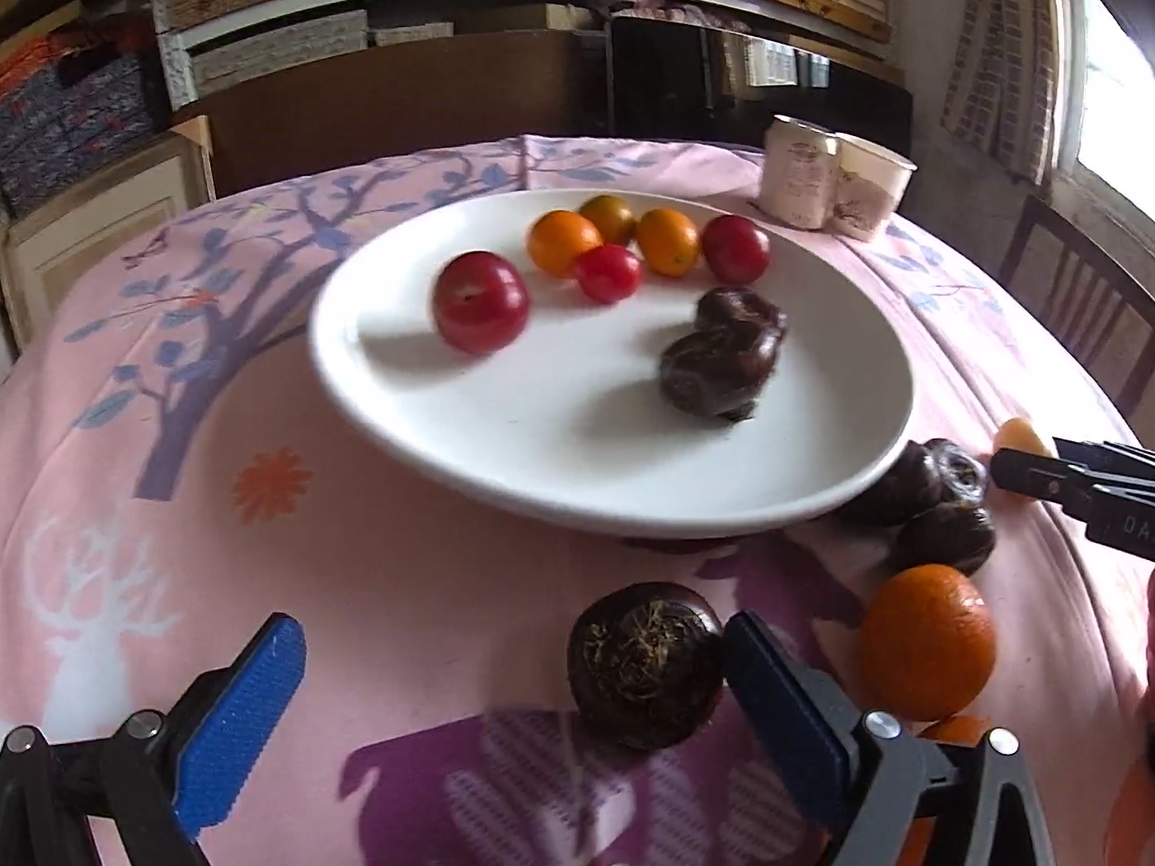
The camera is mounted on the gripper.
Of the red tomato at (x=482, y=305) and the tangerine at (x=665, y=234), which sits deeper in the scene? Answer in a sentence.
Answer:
Comparing the red tomato at (x=482, y=305) with the tangerine at (x=665, y=234), the object at greater depth is the tangerine.
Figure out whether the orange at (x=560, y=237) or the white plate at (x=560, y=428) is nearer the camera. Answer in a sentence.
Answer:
In this photo, of the white plate at (x=560, y=428) and the orange at (x=560, y=237), the one closer to the camera is the white plate.
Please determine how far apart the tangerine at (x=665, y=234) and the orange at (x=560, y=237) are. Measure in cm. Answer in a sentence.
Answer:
As the crow flies, the tangerine at (x=665, y=234) to the orange at (x=560, y=237) is 5.6cm.
